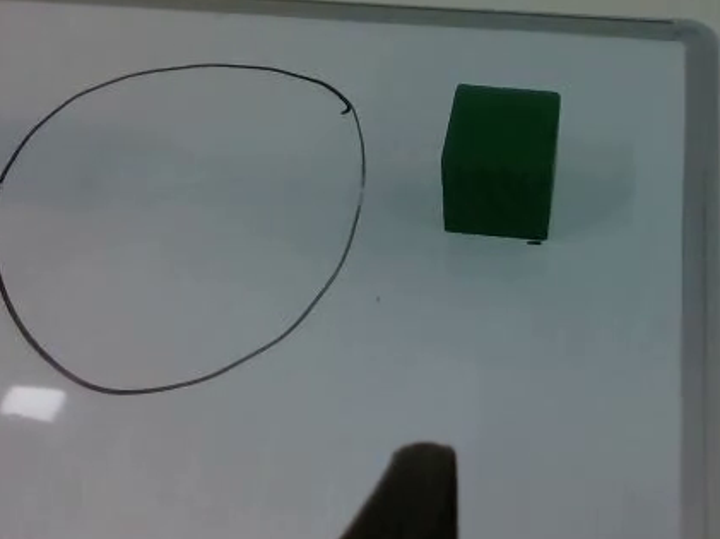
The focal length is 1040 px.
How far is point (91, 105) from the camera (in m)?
0.55
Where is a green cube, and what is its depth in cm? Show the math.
Location: (503, 161)
Endpoints: (492, 235), (505, 88)
Apparent span = sqrt((505 - 492)**2 + (235 - 88)**2) = 148 px
True span ~ 6.7 cm
Distance = focal length * true span / apparent span = 1040 * 6.7 / 148 = 47.1 cm
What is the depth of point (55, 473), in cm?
41.1
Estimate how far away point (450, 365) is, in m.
0.44
